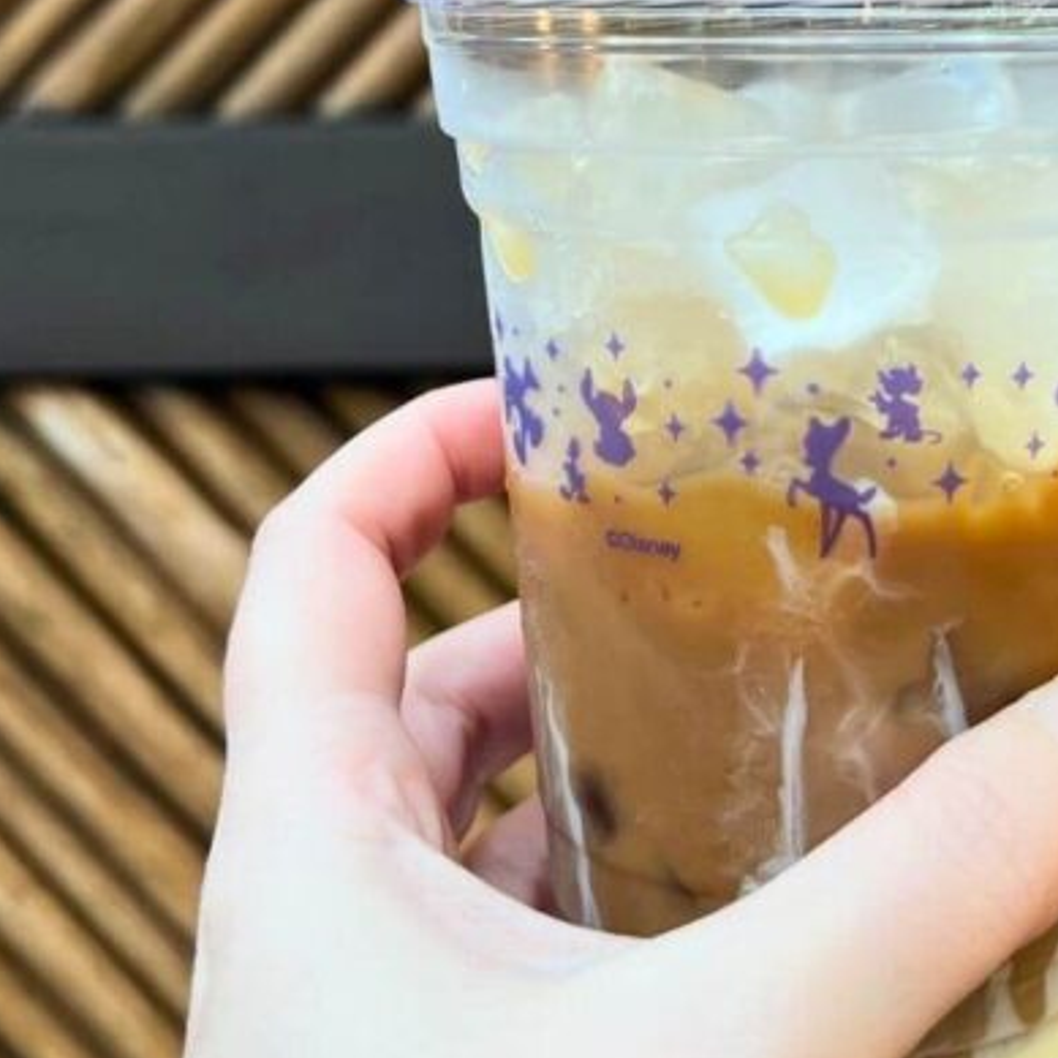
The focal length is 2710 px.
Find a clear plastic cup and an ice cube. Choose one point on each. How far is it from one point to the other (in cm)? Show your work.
Clear plastic cup: pixel (825, 398), depth ≈ 28.8 cm
Ice cube: pixel (817, 254), depth ≈ 28.8 cm
Difference in the image plane ≈ 1.5 cm
Depth difference = 28.8 − 28.8 = 0.0 cm
Straight-line distance = √(difference in the image plane² + depth difference²) = √(1.5² + 0.0²) = 1.5 cm
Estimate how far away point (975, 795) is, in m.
0.28
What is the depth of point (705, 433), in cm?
29.1
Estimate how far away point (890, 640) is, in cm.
29.1
